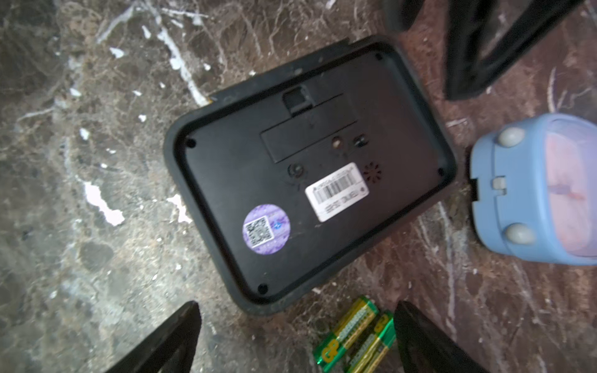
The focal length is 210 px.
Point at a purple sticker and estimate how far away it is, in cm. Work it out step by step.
Position in the image: (266, 227)
Edge pixels: (242, 229), (290, 229)
Size in the image = 290 - 242 = 48 px
Actual size ≈ 2.4 cm
Depth = focal length × actual size / size in the image = 210 × 2.4 / 48 = 10.5 cm
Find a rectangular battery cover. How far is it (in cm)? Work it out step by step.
Position in the image: (355, 99)
Edge pixels: (209, 228), (434, 119)
Size in the image = √((434 - 209)² + (228 - 119)²) = 250 px
Actual size ≈ 14.1 cm
Depth = focal length × actual size / size in the image = 210 × 14.1 / 250 = 11.8 cm
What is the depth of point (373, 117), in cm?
12.3
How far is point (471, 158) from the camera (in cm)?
15.9
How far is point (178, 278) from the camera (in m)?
0.128
